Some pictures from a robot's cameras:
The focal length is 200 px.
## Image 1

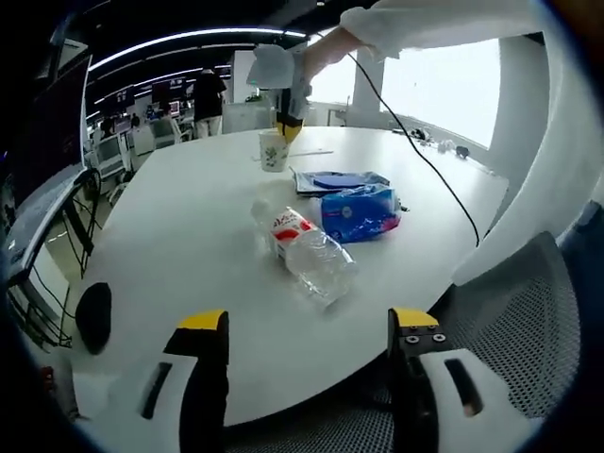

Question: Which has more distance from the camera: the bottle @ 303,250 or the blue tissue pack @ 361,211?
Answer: blue tissue pack

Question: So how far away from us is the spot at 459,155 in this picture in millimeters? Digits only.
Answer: 1229

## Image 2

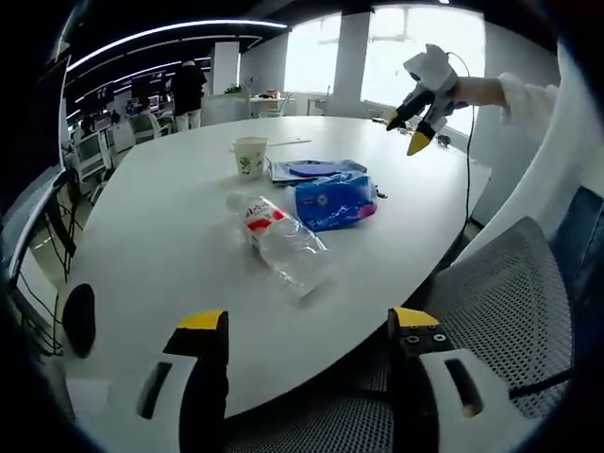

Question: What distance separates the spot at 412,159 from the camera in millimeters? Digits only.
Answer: 675

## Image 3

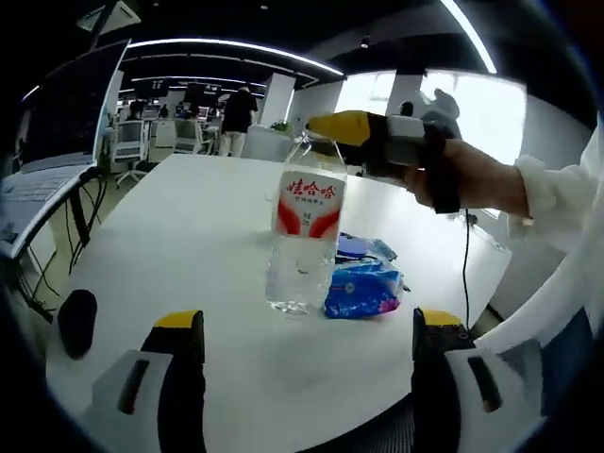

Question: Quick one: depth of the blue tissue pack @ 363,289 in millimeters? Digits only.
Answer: 298

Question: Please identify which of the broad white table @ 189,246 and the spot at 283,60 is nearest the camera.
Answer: broad white table @ 189,246

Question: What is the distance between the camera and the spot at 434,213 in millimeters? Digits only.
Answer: 1113

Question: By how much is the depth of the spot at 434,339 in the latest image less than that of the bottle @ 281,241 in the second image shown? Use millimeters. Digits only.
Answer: 143

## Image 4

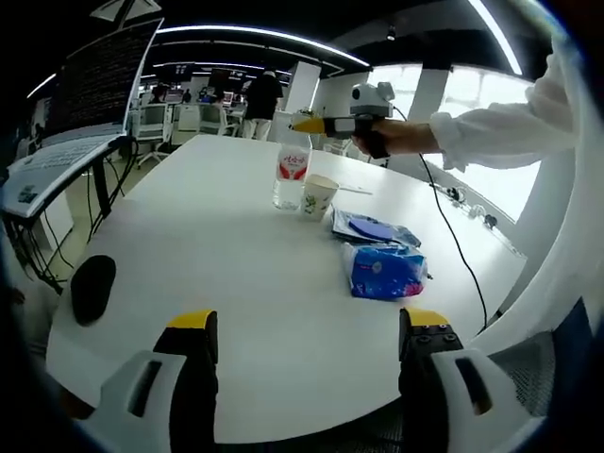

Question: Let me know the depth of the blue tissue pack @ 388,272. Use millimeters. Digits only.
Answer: 294

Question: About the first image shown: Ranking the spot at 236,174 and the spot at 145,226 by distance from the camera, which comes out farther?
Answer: spot at 236,174

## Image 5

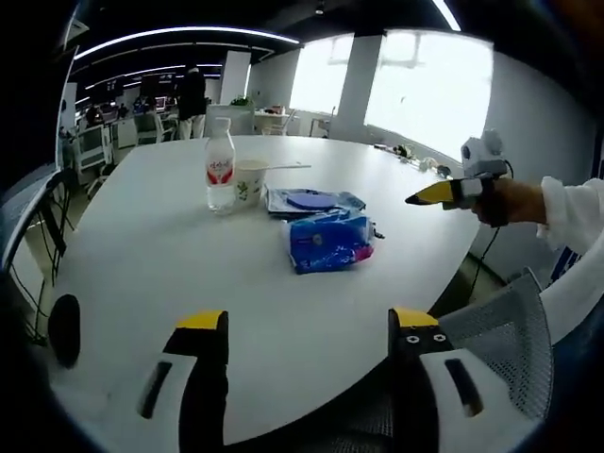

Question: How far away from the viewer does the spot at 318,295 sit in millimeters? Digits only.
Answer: 246

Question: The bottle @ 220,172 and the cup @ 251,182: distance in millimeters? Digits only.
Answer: 73

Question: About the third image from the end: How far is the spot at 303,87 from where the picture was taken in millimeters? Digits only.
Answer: 5369

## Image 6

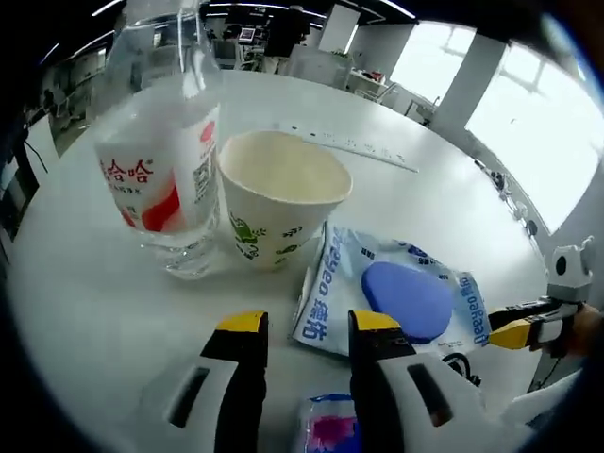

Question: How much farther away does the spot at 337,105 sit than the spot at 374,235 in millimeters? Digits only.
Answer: 318

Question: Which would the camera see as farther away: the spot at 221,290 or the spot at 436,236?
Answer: spot at 436,236

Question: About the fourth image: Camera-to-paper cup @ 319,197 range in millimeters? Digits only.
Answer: 391

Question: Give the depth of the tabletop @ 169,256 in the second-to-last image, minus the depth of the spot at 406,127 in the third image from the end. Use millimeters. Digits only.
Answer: -64

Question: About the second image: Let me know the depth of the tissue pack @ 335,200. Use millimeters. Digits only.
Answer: 312

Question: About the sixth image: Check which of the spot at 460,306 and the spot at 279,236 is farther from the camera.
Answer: spot at 460,306

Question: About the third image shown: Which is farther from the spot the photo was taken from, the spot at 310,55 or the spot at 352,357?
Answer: spot at 310,55

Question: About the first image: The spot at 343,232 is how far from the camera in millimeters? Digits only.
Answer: 300

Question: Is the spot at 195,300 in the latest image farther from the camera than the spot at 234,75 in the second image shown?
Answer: No

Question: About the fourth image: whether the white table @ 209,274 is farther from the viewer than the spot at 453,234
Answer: No

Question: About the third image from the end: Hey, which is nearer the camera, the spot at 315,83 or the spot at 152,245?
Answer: spot at 152,245

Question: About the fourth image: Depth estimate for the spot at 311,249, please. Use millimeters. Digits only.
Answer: 340

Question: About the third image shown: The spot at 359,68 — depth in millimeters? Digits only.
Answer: 3308

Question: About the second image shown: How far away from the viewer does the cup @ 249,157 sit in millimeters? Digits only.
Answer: 368

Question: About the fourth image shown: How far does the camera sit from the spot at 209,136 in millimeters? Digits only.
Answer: 916

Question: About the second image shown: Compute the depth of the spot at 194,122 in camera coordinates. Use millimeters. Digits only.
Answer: 2087

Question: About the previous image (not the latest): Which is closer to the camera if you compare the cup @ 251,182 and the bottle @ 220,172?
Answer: bottle

